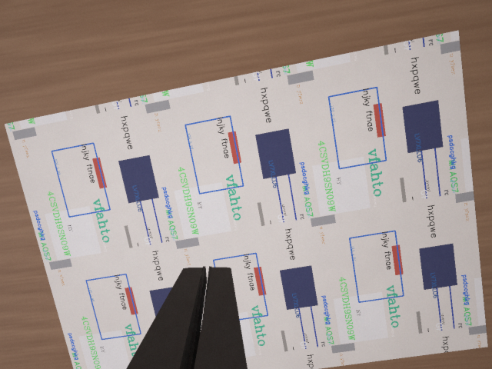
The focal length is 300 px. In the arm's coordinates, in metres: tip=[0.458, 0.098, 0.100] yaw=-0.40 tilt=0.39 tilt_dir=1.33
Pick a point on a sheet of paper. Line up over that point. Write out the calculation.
Sheet of paper: at (272, 202)
Where the gripper would land: (238, 199)
Offset right in the picture ≈ 0.023 m
Offset up in the picture ≈ -0.002 m
Picture right, in the arm's axes = (cos(yaw), sin(yaw)) = (cos(-0.40), sin(-0.40)) = (0.921, -0.389)
Picture up, in the arm's axes = (-sin(yaw), cos(yaw)) = (0.389, 0.921)
Move = offset right × picture right + offset up × picture up = 0.023 × (0.921, -0.389) + (-0.002) × (0.389, 0.921) = (0.020, -0.011) m
New position = tip + move = (0.458, 0.098) + (0.020, -0.011) = (0.478, 0.087) m
Length of the move = √(0.020² + (-0.011)²) = 0.023 m
Lined up already (within 0.02 m)? 0.023 ≥ 0.02, so no
